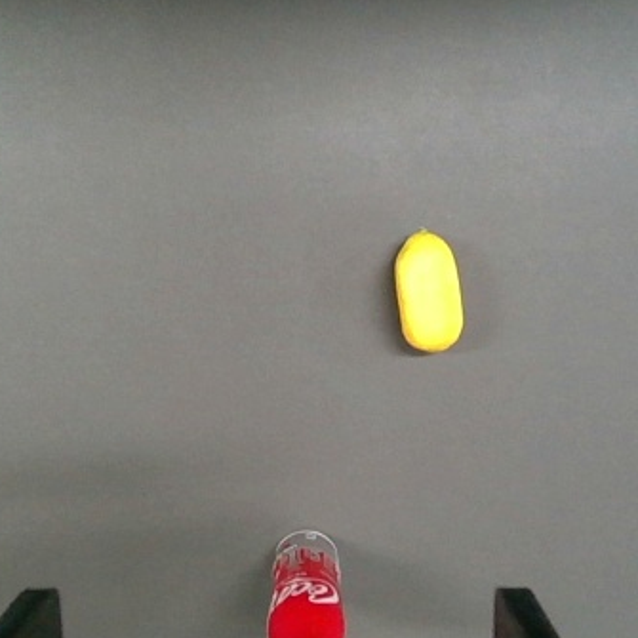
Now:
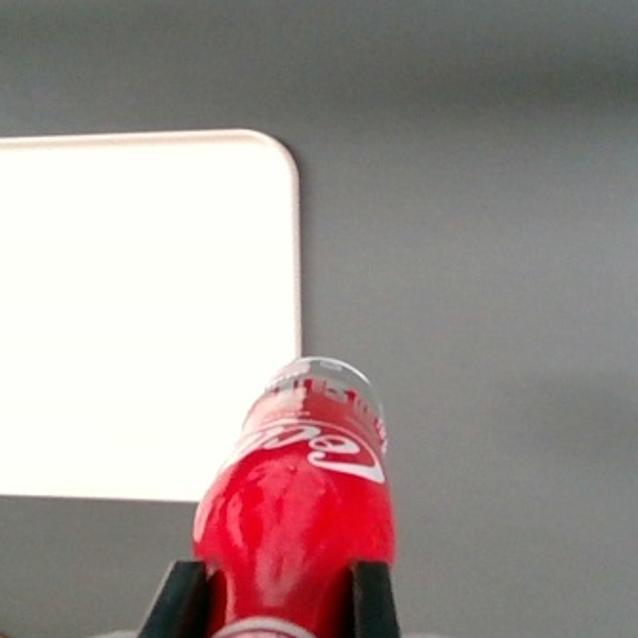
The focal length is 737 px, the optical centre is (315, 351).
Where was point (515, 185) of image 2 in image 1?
[48, 84]
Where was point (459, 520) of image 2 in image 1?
[28, 406]
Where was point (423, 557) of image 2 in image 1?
out of view
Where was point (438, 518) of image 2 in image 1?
[9, 405]
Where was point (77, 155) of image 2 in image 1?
out of view
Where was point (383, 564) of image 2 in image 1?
on the gripper
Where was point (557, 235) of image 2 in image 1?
[91, 130]
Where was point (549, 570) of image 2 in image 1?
[116, 449]
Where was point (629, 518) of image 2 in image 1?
[183, 396]
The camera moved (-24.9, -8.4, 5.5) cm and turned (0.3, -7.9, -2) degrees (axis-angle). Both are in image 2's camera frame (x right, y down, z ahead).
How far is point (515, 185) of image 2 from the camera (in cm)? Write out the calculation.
Match in image 1: (48, 84)
Lens distortion: small
Without the rotation = (48, 84) rotated by (-0.3, 7.9, 2) degrees = (167, 91)
Disparity in x = 167 - 515 = -348 px
Pixels from centre = 167 - 315 = -148 px
Depth = (focal length * move right - pixels from centre * move ahead) / disparity = (737 * (-24.9) - (-148) * 5.5) / (-348) = (-18351.3 - (-814)) / (-348) = -17537.3 / (-348) = 50.4 cm
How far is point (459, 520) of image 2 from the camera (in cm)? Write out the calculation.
Match in image 1: (28, 406)
Lens distortion: small
Without the rotation = (28, 406) rotated by (-0.3, 7.9, 2) degrees = (138, 400)
Disparity in x = 138 - 459 = -321 px
Pixels from centre = 138 - 315 = -177 px
Depth = (focal length * move right - pixels from centre * move ahead) / disparity = (737 * (-24.9) - (-177) * 5.5) / (-321) = (-18351.3 - (-973.5)) / (-321) = -17377.8 / (-321) = 54.1 cm
